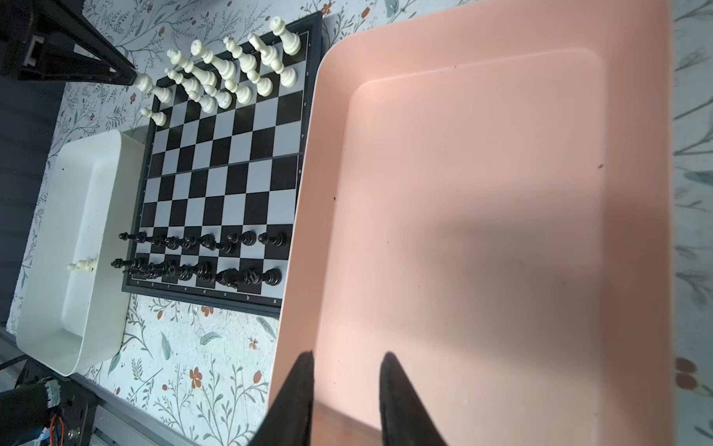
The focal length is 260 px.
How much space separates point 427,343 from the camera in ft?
0.576

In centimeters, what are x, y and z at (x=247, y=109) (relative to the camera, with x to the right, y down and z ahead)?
(-10.7, -10.4, 25.1)

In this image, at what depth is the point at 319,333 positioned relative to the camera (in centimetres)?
20.7

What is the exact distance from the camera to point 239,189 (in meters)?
0.239

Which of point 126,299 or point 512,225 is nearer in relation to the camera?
point 512,225

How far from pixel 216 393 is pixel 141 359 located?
4.94 inches

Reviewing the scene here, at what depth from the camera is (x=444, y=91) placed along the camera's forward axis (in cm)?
19.5

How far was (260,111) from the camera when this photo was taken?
24.4 centimetres

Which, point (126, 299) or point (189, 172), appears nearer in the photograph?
point (189, 172)

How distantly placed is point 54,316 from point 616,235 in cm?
63.7

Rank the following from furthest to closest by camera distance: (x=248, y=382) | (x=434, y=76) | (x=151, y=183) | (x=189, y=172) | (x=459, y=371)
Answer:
1. (x=151, y=183)
2. (x=189, y=172)
3. (x=248, y=382)
4. (x=434, y=76)
5. (x=459, y=371)

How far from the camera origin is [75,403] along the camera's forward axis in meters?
0.321

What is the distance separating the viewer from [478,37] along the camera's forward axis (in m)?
0.171

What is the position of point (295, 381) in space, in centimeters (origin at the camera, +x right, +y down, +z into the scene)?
(-1.8, 4.3, 7.7)

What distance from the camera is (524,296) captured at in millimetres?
158

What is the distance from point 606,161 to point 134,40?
0.626 meters

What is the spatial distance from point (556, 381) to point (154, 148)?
421 mm

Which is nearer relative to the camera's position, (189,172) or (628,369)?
(628,369)

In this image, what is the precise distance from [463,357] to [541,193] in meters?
0.104

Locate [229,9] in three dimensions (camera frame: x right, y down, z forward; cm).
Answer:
(-16.1, -25.3, 32.2)

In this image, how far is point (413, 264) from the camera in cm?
18.6

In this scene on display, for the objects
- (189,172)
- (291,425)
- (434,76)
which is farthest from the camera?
(189,172)

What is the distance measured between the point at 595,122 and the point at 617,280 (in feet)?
0.275
